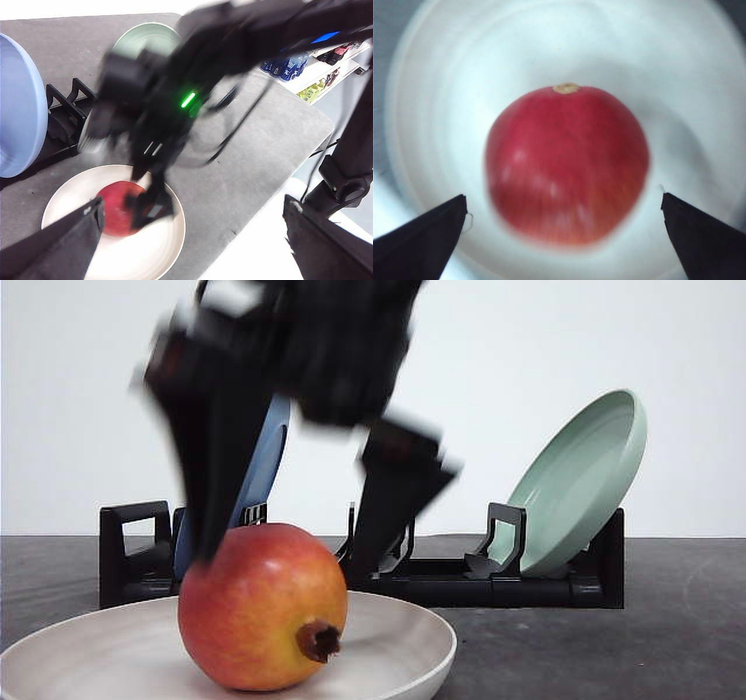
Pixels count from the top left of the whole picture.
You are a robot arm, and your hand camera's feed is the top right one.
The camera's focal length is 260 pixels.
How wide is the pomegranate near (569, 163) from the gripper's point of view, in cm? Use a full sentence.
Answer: In reality, the pomegranate near (569, 163) is 7.0 centimeters wide.
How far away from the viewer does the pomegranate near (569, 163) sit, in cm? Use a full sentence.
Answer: Measured from the camera, the pomegranate near (569, 163) is 9.7 centimeters away.
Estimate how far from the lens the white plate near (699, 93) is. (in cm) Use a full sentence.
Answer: The distance between the lens and the white plate near (699, 93) is 14.5 centimeters.
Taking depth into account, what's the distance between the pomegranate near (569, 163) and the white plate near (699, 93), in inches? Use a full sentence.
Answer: The 3D distance between the pomegranate near (569, 163) and the white plate near (699, 93) comes to 3.7 inches.
